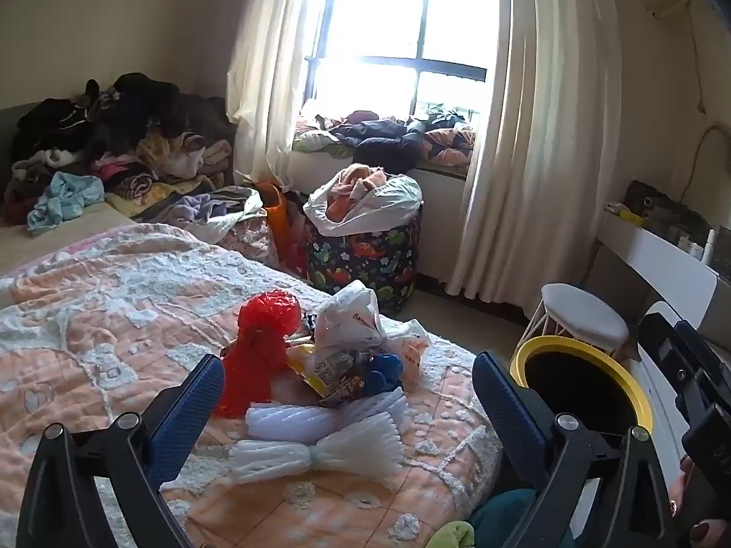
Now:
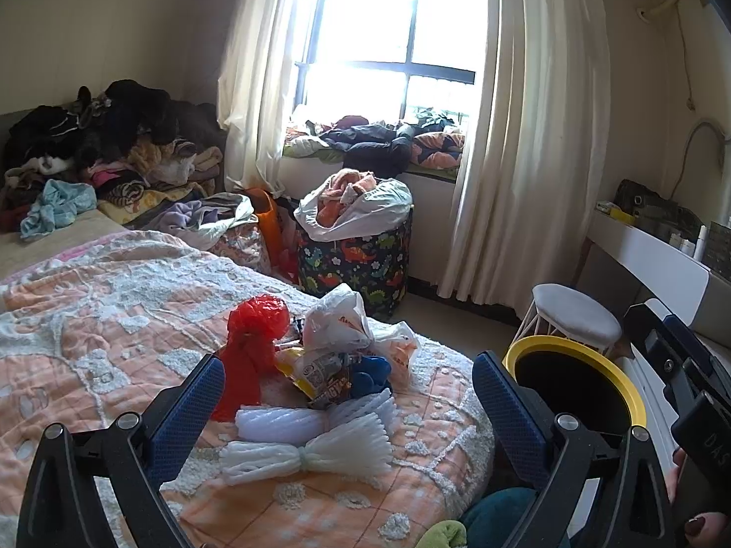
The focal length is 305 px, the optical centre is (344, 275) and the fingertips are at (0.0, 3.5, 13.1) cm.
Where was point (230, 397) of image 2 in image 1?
[239, 394]
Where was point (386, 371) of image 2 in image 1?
[398, 370]
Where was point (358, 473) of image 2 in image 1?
[368, 472]
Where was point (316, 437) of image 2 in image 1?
[327, 436]
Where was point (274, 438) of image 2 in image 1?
[285, 436]
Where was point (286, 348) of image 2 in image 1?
[297, 345]
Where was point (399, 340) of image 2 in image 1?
[410, 338]
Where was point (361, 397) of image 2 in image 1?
[373, 395]
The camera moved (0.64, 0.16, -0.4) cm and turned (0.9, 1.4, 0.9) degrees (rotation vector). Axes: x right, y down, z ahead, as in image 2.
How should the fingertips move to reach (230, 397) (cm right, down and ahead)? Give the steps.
Match in image 1: (239, 394)
Lens distortion: too large to triangulate
Estimated depth ~ 26.3 cm
Right of the camera ~ -11.1 cm
Down from the camera ~ 11.8 cm
Offset = (right, down, depth) - fingertips = (-11.1, 11.8, 26.3) - (0.0, 3.5, 13.1) = (-11.1, 8.3, 13.2) cm
If I closed now, would that point be between the fingertips? no
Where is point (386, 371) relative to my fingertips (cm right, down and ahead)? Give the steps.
Match in image 1: (398, 370)
Lens distortion: small
Corrected for the turn = (398, 370) rotated by (-0.9, -1.4, -0.9) degrees = (392, 374)
Shift in x = 392 - 386 = 6 px, too small to triangulate
Estimated depth ~ 29.7 cm
Right of the camera ~ 4.2 cm
Down from the camera ~ 9.7 cm
Offset = (right, down, depth) - fingertips = (4.2, 9.7, 29.7) - (0.0, 3.5, 13.1) = (4.2, 6.2, 16.6) cm
If I closed now, would that point be between the fingertips? no
